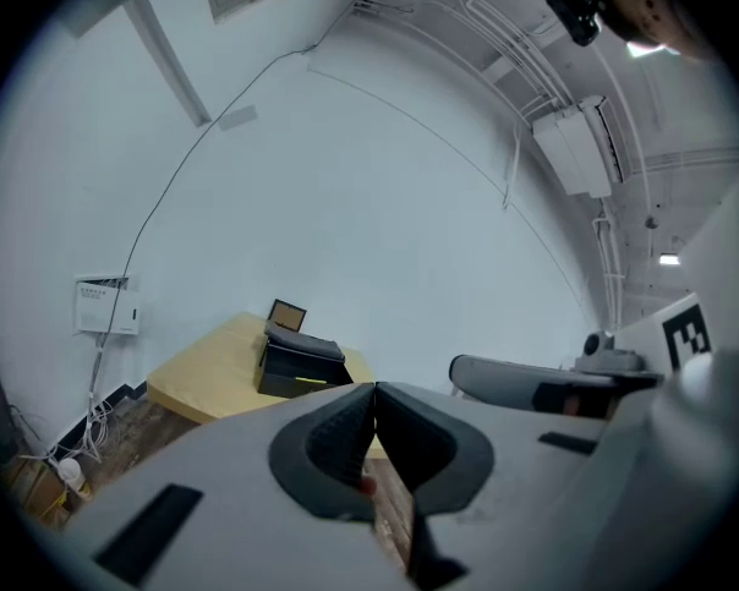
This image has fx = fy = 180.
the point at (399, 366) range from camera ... 1012 millimetres
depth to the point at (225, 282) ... 699 millimetres
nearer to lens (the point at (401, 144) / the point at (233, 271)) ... The point at (233, 271)
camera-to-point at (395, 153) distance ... 849 millimetres
